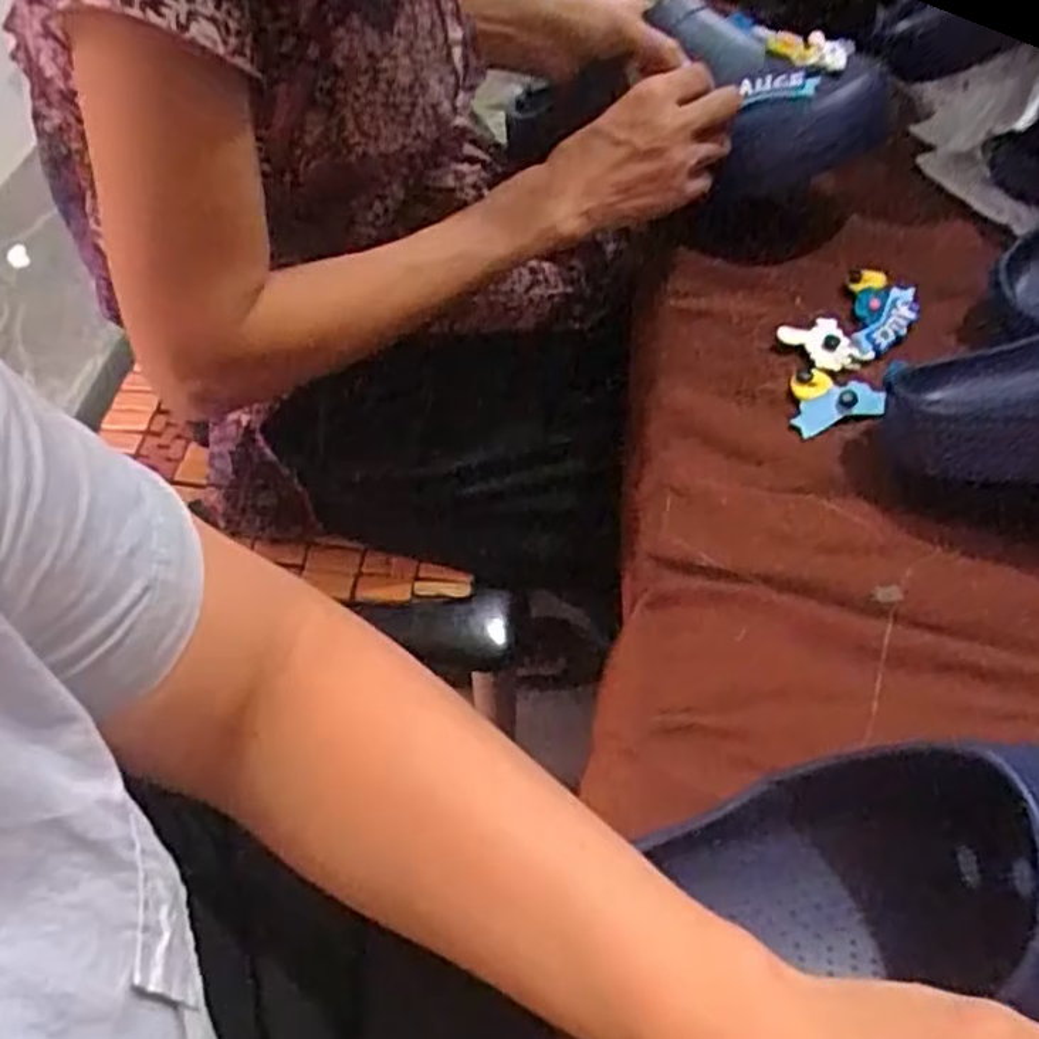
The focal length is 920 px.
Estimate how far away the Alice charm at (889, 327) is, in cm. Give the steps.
Edge pixels: (871, 288), (871, 360)
True size ≈ 4.4 cm
Size in pixels = 360 - 288 = 72 px
Distance from the camera = focal length · true size / size in pixels = 920 · 4.4 / 72 = 56.2 cm
